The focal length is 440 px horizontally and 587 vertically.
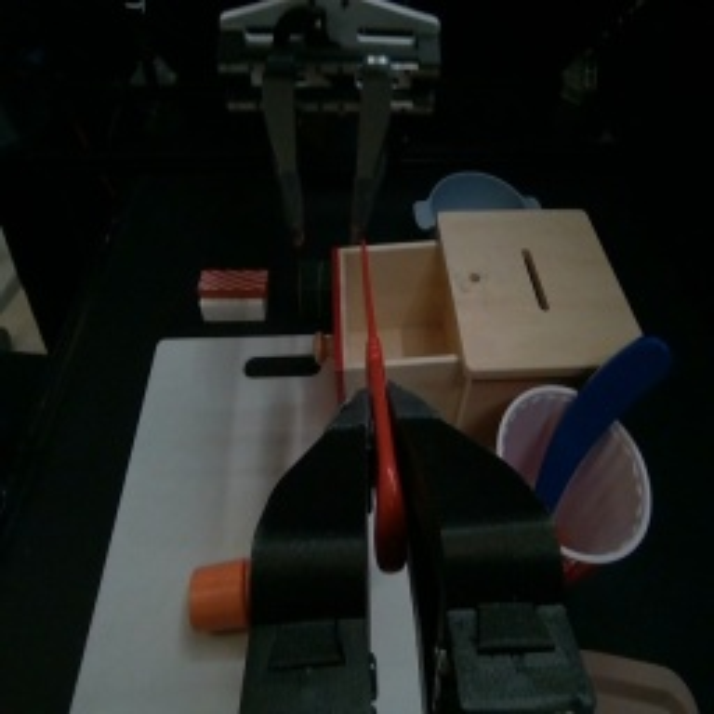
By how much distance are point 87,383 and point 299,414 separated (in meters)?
0.213

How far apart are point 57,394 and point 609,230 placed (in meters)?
0.688

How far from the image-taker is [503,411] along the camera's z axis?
36.1cm

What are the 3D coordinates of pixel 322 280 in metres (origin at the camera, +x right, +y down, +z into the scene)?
(-0.034, -0.059, 0.442)

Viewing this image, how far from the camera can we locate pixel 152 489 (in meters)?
0.372

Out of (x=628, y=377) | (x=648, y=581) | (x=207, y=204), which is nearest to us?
(x=628, y=377)

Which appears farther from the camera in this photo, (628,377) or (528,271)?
(528,271)

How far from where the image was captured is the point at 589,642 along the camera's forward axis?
0.326 m

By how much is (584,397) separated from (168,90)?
664 millimetres

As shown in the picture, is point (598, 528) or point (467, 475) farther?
point (598, 528)

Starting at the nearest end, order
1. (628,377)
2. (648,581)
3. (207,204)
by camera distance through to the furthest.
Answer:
1. (628,377)
2. (648,581)
3. (207,204)

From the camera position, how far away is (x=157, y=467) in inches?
15.08

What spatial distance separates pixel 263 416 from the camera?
415 mm

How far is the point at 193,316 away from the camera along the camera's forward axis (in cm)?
48.1

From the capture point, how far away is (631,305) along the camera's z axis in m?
0.526

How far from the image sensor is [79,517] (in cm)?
35.6

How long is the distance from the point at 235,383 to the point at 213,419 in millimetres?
37

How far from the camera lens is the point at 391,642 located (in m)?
0.319

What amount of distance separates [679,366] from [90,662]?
589 mm

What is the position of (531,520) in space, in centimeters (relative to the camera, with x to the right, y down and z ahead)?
(3.0, 2.0, 7.3)

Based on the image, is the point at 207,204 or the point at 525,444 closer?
the point at 525,444

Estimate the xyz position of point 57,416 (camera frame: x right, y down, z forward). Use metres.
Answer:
(-0.281, 0.041, 0.408)

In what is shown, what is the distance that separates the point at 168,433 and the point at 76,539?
9.4 centimetres
